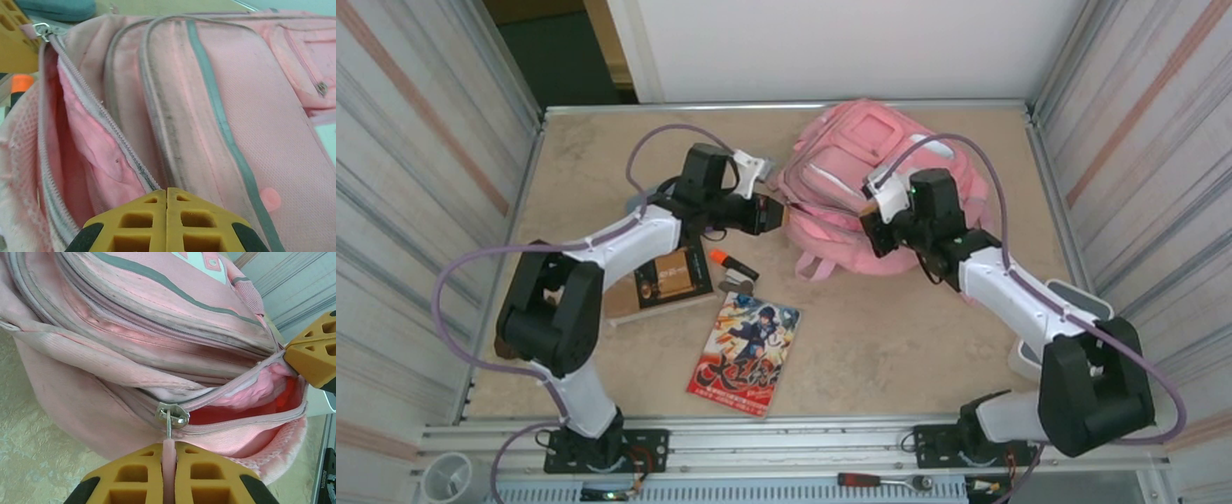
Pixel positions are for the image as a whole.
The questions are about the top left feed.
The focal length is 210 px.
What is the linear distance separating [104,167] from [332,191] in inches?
6.69

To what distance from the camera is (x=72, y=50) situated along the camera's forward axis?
154mm

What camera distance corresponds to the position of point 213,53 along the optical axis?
19.9 cm

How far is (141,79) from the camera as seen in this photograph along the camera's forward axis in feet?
0.551

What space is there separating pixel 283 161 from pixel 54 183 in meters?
0.158

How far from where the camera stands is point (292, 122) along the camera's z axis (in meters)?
0.183

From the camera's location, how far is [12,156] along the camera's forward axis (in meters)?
0.115

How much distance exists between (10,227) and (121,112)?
0.091 metres

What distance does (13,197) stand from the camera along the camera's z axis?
0.360 ft

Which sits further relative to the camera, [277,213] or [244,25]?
[244,25]

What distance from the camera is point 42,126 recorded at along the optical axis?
11.2 centimetres

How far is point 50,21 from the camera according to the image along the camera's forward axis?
35.7 centimetres

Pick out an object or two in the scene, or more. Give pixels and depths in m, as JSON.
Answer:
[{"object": "grey strip", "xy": [220, 115], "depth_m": 0.164}]

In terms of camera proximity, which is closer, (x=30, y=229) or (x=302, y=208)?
(x=30, y=229)

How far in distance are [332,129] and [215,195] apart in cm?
15.6

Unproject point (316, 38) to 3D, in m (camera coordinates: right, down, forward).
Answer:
(0.195, -0.112, 0.268)

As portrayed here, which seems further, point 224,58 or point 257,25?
point 257,25

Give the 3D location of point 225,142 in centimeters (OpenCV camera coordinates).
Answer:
(4.3, 1.3, 15.2)
